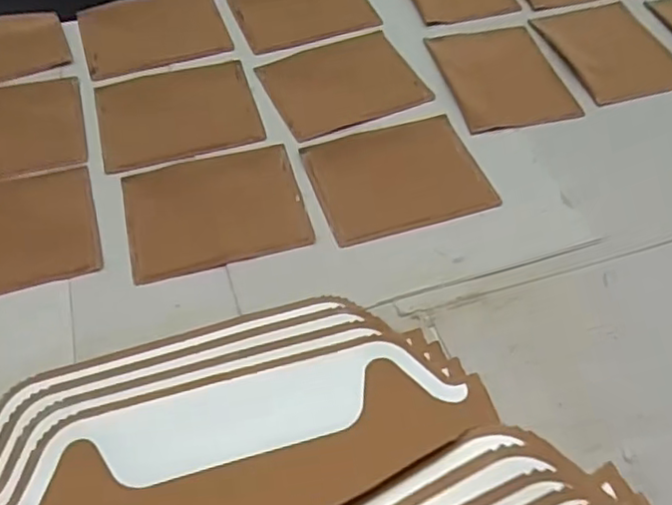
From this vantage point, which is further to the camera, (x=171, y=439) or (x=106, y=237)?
(x=106, y=237)

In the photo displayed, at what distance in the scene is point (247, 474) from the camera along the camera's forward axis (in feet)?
1.699

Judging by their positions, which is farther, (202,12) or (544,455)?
(202,12)

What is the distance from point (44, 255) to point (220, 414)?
25.7 centimetres

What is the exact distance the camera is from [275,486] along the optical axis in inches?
20.41

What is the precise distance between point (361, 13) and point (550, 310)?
0.517 meters

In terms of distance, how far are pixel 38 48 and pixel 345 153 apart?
1.470 feet

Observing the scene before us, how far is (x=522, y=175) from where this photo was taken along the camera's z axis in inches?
28.07

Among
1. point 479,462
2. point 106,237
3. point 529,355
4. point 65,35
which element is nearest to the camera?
point 479,462

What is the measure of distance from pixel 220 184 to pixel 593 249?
395mm

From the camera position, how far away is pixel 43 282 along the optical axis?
0.618 m

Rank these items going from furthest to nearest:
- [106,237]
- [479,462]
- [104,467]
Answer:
[106,237]
[104,467]
[479,462]

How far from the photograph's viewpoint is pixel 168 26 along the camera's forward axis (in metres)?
0.880

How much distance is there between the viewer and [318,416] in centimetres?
53.7

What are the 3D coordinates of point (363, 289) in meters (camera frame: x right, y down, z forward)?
(0.026, 0.036, 0.615)

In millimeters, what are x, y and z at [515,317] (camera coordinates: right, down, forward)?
(165, 60, 589)

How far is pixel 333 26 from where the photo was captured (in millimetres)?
881

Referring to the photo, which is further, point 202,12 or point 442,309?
point 202,12

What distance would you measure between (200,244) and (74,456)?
233mm

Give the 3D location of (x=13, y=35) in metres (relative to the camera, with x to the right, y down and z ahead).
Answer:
(-0.429, -0.288, 0.854)

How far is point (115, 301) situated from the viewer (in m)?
0.606

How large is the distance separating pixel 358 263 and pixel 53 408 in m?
0.300

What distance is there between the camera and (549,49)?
33.56 inches
